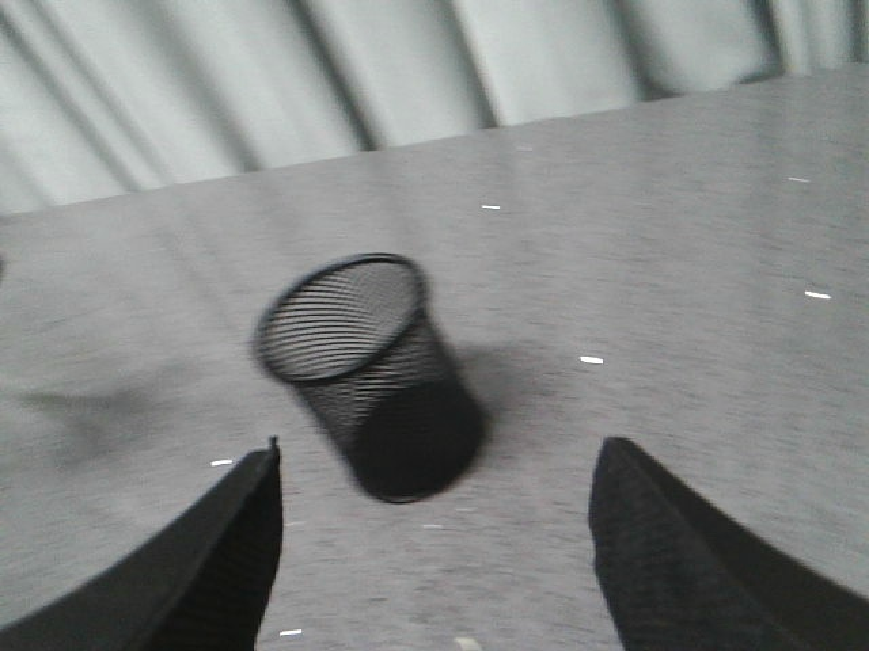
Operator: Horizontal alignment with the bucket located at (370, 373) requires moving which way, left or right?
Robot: left
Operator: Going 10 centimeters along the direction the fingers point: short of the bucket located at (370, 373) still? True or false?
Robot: true
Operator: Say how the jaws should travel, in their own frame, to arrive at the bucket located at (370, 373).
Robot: 2.8 centimeters left, 5.3 centimeters down, 15.7 centimeters forward
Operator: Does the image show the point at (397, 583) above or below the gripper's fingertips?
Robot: below
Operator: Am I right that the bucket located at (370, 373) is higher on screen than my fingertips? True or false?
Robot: true
